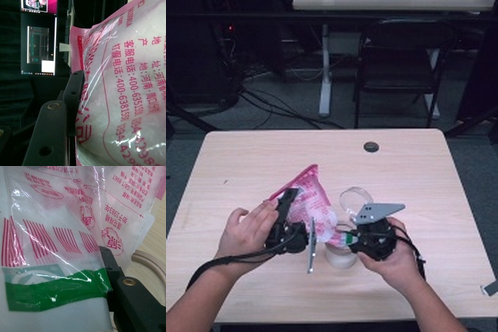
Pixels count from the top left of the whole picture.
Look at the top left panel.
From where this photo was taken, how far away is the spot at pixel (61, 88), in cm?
237.3 cm

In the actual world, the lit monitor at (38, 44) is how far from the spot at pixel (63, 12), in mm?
567 mm

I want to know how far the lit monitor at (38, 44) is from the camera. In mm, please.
2101 mm

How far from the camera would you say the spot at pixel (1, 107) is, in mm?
2543 mm

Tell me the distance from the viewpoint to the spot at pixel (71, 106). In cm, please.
8.7 cm

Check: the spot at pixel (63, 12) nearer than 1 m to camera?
no

